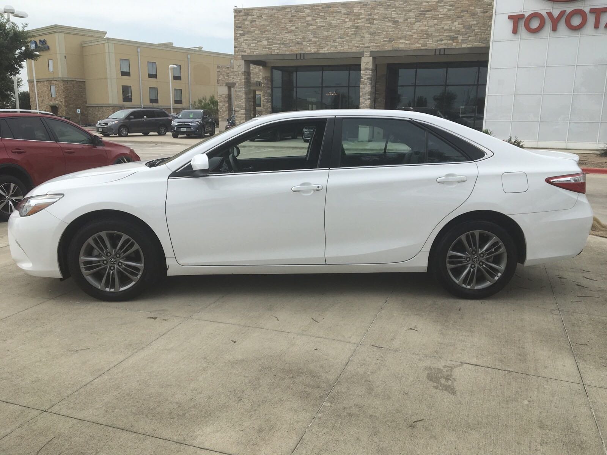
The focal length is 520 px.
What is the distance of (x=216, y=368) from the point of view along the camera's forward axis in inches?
134

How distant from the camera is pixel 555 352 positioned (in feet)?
12.0

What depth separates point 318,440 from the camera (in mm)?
2676

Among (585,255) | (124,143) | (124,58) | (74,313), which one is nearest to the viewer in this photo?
(74,313)

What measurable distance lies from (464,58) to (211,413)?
30487 millimetres

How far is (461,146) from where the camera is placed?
4.54m

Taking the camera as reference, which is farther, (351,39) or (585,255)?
(351,39)

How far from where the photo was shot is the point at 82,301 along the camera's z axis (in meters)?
4.66

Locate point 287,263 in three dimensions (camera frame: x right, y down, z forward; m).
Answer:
(-0.14, 0.32, 4.50)

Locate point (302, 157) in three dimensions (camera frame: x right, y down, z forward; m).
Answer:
(-0.01, -0.61, 4.54)

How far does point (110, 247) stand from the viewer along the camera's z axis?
4.47 m

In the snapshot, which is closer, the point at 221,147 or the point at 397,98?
the point at 221,147

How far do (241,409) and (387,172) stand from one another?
7.86ft

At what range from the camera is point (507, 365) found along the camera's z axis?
136 inches

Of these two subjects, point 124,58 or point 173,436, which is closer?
point 173,436

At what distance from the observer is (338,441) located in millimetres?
2662

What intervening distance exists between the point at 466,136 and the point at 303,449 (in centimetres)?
310

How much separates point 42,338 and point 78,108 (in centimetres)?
6623

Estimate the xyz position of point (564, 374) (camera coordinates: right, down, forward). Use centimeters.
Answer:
(169, 96, 335)

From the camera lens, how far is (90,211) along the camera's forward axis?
4.40 m

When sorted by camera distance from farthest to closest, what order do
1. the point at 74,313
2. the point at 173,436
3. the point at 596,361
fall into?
the point at 74,313
the point at 596,361
the point at 173,436

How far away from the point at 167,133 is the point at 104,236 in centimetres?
3800

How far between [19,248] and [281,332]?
246 centimetres
